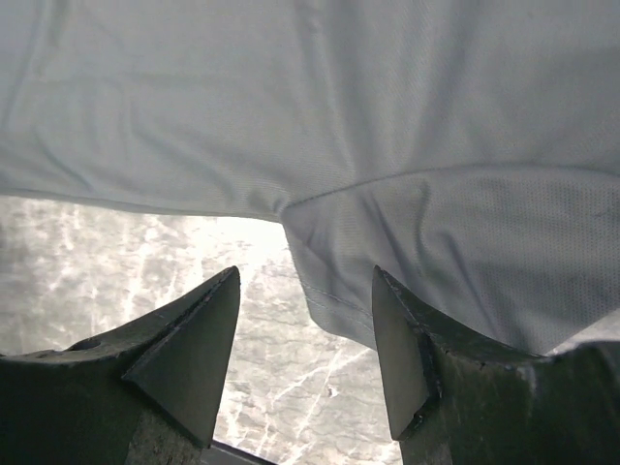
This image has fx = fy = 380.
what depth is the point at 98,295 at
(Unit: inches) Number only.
11.9
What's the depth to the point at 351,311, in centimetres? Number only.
21.8
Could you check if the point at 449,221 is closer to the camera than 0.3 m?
yes
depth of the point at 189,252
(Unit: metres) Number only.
0.255
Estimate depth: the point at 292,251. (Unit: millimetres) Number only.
224
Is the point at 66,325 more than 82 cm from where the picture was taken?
no
